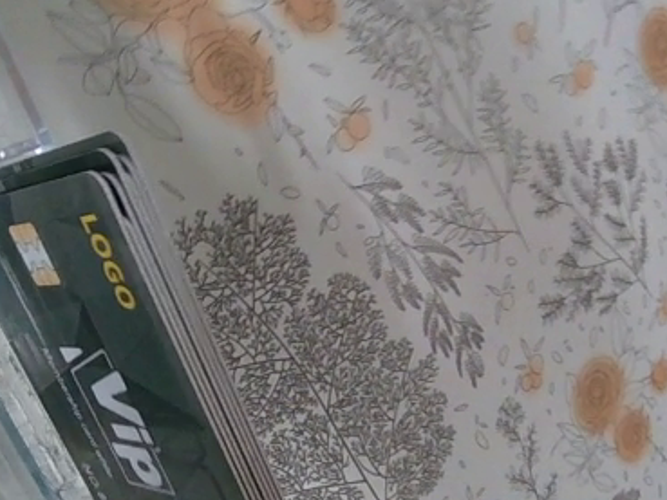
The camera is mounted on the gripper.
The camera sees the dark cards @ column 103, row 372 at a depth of 11.9 cm.
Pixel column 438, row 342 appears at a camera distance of 28.9 cm.
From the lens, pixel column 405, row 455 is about 28.3 cm away.
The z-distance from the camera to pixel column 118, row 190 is 9.8 cm.
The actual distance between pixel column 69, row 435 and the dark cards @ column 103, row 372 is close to 2.9 cm.
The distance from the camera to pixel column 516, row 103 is 30.6 cm.
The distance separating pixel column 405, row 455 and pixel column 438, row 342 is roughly 4.8 cm.
